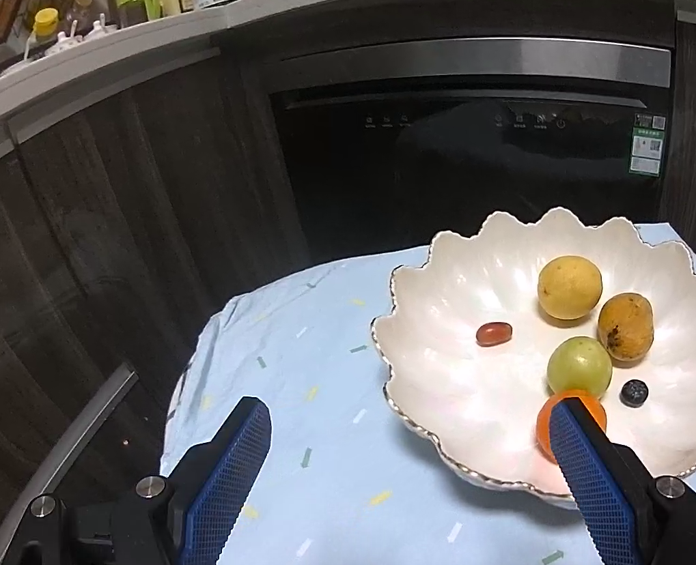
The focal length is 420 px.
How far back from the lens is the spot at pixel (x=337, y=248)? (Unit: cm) 76.4 cm
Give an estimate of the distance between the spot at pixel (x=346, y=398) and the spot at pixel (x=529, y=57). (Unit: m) 0.436 m
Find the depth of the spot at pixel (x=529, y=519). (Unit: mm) 212 mm
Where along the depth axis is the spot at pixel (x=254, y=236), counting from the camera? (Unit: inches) 28.3 in
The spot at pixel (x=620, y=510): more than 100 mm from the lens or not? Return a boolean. False
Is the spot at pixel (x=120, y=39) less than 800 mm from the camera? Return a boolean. True
